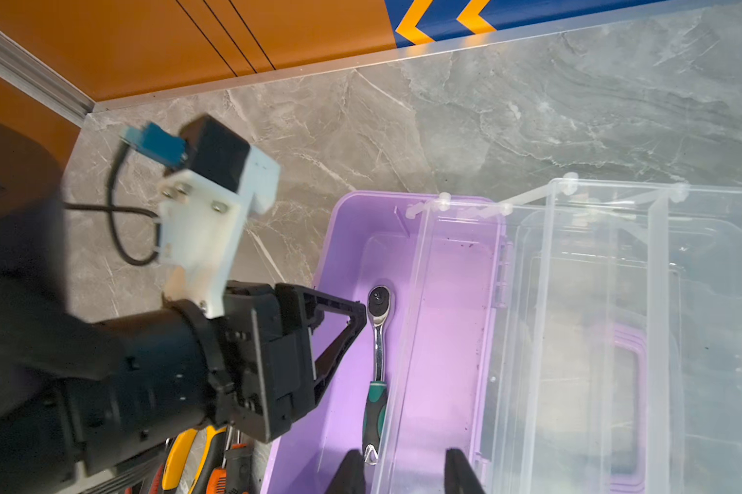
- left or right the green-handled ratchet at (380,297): left
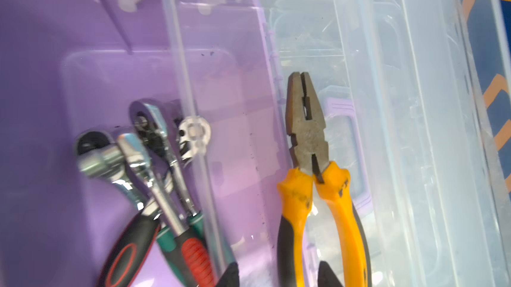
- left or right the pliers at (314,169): right
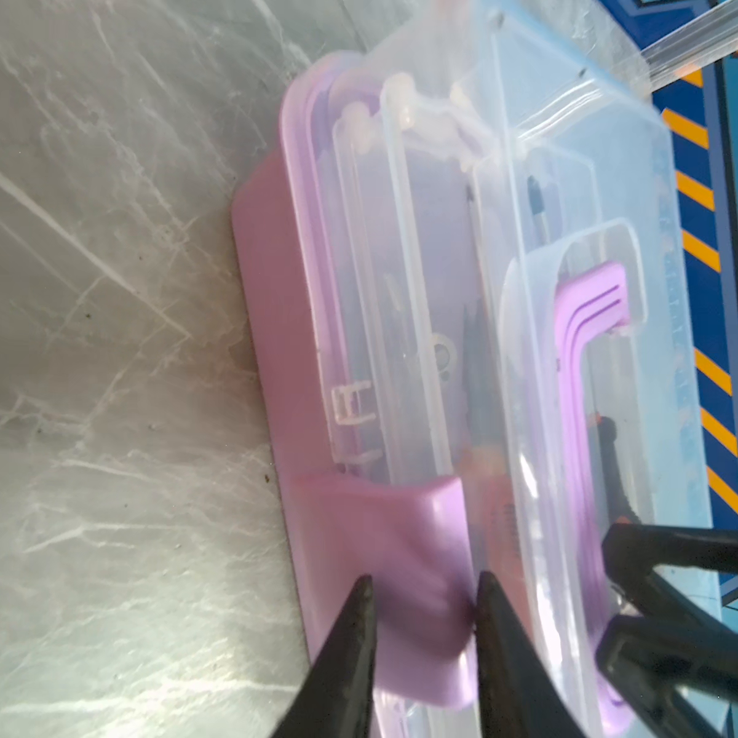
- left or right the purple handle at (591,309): right
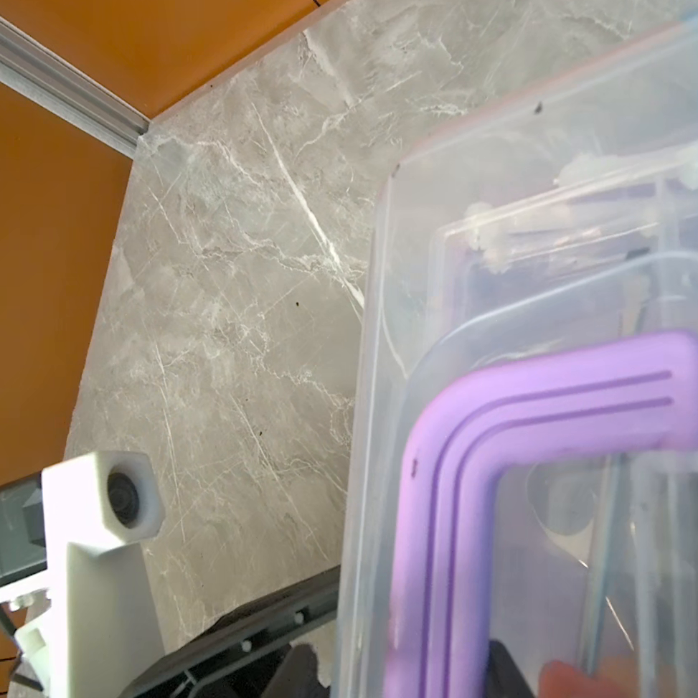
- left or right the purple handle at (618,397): right
